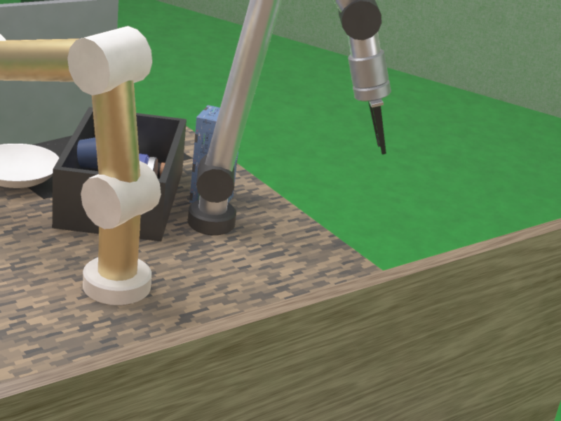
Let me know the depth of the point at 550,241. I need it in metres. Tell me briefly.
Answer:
Somewhere near 1.28 m.
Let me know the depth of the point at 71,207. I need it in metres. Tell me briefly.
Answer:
Somewhere near 1.75 m.
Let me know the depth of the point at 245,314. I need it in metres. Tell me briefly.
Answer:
Somewhere near 1.01 m.
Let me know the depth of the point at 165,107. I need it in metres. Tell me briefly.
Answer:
Somewhere near 4.17 m.
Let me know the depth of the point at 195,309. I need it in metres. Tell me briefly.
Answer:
Somewhere near 1.59 m.
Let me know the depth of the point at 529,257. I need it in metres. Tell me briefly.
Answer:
Somewhere near 1.27 m.
